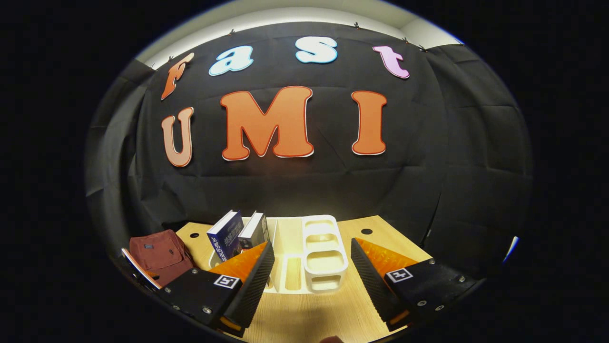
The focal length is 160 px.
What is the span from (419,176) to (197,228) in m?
1.18

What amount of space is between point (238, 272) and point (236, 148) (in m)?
0.53

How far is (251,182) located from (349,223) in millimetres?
502

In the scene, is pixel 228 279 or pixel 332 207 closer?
pixel 228 279

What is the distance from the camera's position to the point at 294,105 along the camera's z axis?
1.585ft

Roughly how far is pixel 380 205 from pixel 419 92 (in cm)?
69.8

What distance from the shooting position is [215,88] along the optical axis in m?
0.46

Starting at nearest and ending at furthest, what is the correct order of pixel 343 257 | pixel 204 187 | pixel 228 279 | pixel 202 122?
pixel 228 279 → pixel 343 257 → pixel 202 122 → pixel 204 187

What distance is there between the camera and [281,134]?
0.52 meters

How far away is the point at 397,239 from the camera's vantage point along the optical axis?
50.3 centimetres

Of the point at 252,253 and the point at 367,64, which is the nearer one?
the point at 252,253

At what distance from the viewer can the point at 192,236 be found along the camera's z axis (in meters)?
0.55

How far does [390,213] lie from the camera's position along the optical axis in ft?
2.28

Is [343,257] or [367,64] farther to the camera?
[367,64]

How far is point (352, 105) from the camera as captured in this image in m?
0.50

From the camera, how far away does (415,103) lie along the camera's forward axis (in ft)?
1.67

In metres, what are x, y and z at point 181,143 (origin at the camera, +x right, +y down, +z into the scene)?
(-0.562, -0.161, 0.507)

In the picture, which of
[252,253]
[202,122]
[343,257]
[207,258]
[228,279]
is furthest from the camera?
[202,122]

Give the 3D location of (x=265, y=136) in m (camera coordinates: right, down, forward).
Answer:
(-0.145, -0.156, 0.517)

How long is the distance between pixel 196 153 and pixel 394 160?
846 mm

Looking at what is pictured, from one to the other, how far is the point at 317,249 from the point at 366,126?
1.622 feet

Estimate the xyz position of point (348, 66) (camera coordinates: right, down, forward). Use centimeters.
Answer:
(17.9, -51.6, 47.1)

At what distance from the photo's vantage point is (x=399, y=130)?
53.9 cm
